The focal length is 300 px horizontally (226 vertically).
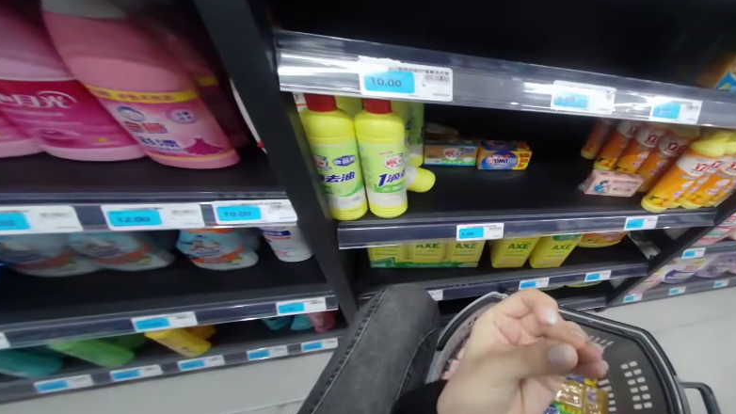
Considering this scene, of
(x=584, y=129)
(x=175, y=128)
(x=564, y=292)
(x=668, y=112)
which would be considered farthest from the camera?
(x=564, y=292)

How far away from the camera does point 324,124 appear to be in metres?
0.375

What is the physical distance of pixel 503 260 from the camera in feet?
2.255

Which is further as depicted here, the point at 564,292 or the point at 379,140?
the point at 564,292

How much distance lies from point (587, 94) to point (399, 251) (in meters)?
0.543

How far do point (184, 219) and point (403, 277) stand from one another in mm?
455

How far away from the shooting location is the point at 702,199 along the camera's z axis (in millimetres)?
420

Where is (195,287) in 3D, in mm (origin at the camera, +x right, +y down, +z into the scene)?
(-442, 303, 1182)

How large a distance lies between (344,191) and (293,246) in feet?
1.115

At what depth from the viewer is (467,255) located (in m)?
0.673

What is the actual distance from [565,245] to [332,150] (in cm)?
53.2

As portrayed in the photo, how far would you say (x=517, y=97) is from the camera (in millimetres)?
273

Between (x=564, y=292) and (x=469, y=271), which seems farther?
(x=564, y=292)

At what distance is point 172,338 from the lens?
0.954 meters

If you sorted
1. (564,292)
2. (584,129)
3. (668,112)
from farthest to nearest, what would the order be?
(564,292) → (584,129) → (668,112)

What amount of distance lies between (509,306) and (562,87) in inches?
11.10

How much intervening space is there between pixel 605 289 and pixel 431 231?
670mm

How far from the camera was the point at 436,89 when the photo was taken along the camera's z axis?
28.2 cm

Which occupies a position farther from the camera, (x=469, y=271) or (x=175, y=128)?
(x=469, y=271)

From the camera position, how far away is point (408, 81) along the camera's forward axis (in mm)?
282

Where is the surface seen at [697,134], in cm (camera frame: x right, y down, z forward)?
(56.7, -17.7, 36.2)

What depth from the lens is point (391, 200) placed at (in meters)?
0.467

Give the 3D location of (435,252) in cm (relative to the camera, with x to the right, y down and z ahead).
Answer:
(13.8, 13.5, 68.2)
